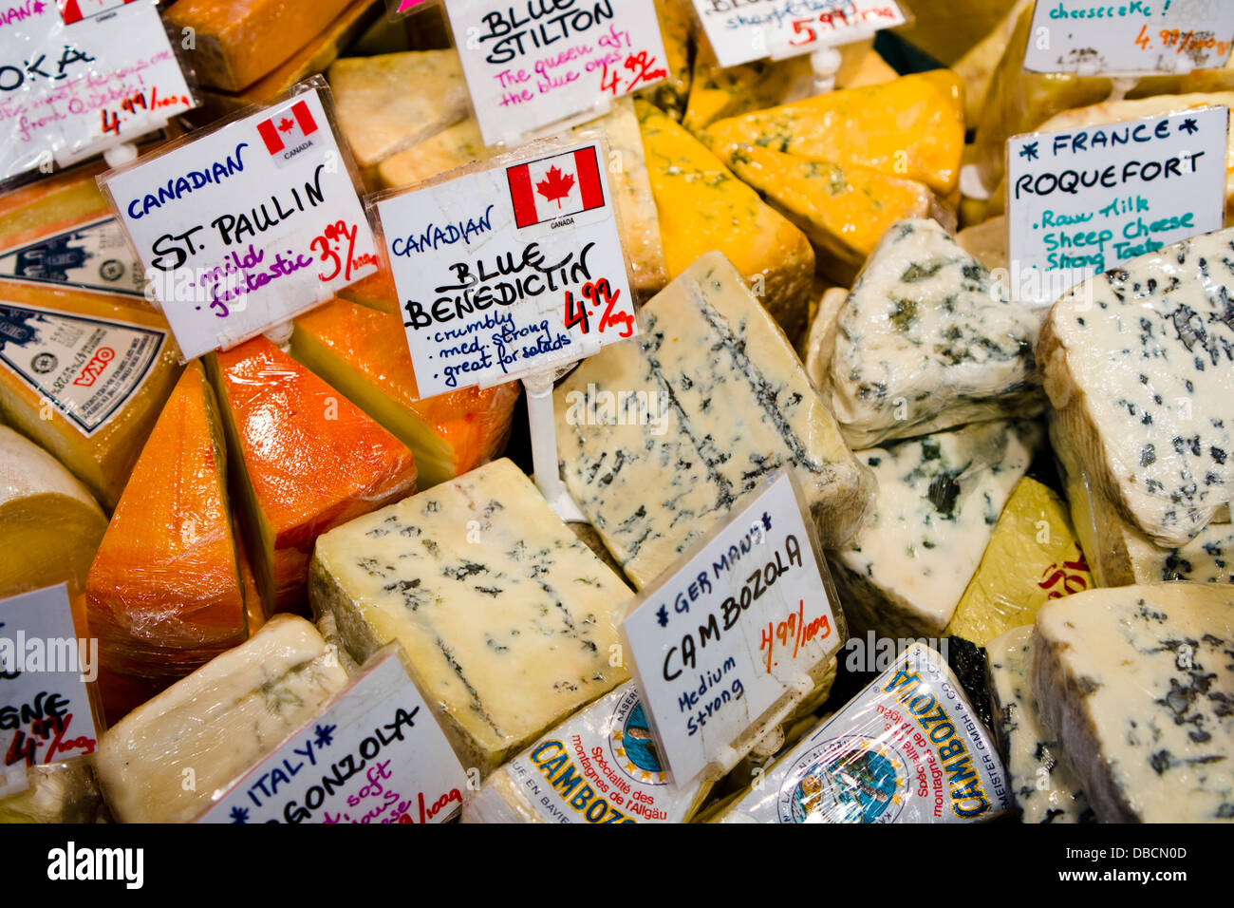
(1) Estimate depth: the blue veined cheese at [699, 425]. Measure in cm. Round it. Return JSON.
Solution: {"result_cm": 51}
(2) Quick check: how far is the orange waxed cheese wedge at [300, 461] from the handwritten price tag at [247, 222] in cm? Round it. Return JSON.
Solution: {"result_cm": 9}
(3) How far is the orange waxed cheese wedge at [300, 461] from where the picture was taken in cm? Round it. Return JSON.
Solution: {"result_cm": 51}
